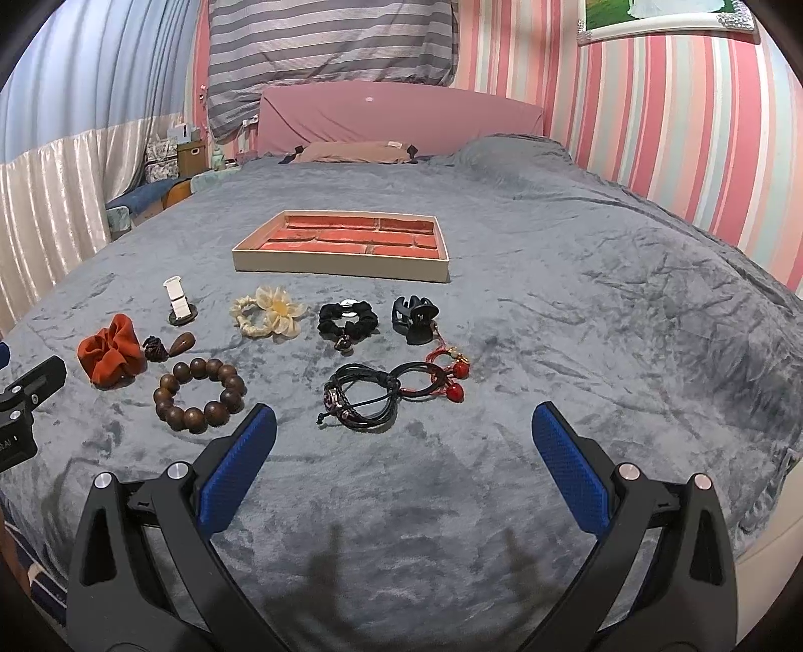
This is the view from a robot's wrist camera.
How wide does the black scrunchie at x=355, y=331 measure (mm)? 63mm
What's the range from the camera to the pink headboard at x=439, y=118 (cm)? Close to 173.9cm.
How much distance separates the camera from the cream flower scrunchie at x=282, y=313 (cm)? It's 32.4cm away.
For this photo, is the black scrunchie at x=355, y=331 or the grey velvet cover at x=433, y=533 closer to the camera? It looks like the grey velvet cover is nearer.
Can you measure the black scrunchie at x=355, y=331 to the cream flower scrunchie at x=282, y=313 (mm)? 85mm
